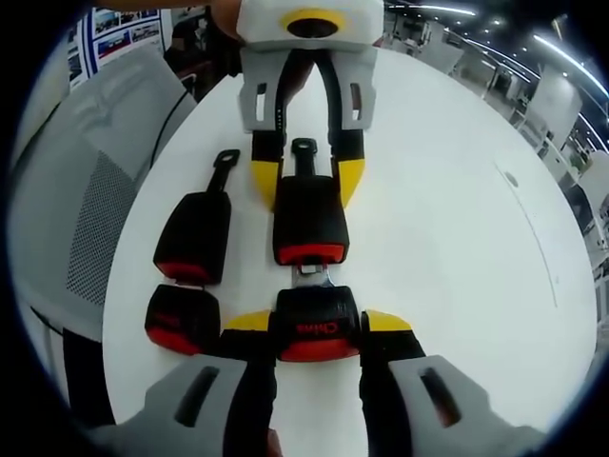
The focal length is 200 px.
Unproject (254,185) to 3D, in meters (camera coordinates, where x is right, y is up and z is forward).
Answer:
(-0.056, 0.043, 0.196)

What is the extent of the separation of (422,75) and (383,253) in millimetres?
869

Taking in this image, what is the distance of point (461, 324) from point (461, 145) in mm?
325

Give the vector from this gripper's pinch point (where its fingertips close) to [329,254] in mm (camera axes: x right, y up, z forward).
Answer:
(9, 44, 12)

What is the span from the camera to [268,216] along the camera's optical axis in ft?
0.578

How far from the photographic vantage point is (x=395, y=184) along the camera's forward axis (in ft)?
0.686

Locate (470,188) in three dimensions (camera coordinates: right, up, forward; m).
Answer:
(0.233, 0.057, 0.223)

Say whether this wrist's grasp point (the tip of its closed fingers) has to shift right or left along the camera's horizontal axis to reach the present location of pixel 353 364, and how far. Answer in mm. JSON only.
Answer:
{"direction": "right", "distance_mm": 26}

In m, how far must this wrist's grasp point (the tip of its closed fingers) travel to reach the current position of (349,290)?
0.030

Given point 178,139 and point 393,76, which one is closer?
point 178,139

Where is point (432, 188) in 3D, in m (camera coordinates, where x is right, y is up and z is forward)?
(0.149, 0.049, 0.212)

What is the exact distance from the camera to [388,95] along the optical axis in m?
0.358

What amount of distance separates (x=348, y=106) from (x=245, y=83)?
0.073 meters

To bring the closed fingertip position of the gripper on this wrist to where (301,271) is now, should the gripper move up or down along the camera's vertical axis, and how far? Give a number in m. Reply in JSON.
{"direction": "up", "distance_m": 0.031}

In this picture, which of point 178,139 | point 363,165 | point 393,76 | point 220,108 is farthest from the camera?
point 393,76

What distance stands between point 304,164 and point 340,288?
125 mm

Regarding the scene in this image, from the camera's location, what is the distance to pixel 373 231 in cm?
17.3

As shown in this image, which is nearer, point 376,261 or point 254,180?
point 376,261

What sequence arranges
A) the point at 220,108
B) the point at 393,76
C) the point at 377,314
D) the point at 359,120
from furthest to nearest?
1. the point at 393,76
2. the point at 220,108
3. the point at 359,120
4. the point at 377,314

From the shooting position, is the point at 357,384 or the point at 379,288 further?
the point at 379,288

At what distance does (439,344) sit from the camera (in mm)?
119

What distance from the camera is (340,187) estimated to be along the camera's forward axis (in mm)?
157

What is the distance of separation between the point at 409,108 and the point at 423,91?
0.693 ft

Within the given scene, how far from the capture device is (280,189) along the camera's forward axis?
15.8 centimetres

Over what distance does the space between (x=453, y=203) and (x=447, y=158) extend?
10.2cm

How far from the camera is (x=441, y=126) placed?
1.006ft

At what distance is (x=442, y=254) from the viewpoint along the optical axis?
0.538 ft
